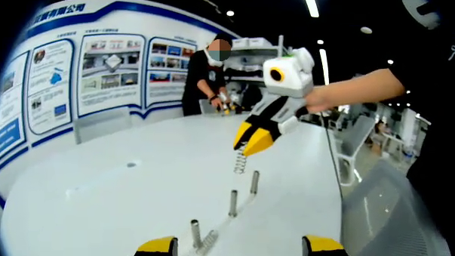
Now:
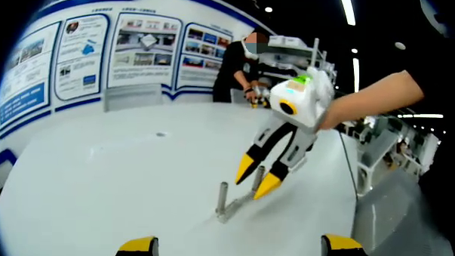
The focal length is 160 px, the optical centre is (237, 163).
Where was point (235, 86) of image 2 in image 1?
[202, 96]
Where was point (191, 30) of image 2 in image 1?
[154, 45]
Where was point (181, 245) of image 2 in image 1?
out of view
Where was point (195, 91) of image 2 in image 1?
[165, 107]
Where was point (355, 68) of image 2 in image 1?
[322, 59]
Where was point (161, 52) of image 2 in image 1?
[126, 71]
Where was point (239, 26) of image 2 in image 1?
[202, 34]
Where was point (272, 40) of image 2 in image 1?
[235, 44]
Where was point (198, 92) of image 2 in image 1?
[168, 107]
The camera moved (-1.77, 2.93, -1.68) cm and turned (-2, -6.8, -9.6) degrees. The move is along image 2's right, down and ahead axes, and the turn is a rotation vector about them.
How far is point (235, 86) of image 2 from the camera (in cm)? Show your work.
Same point in image 1: (202, 96)
Lens distortion: too large to triangulate
Depth by eye ~ 148.7 cm
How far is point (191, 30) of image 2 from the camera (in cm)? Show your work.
Same point in image 1: (154, 45)
Lens distortion: too large to triangulate
Depth by eye ~ 166.8 cm
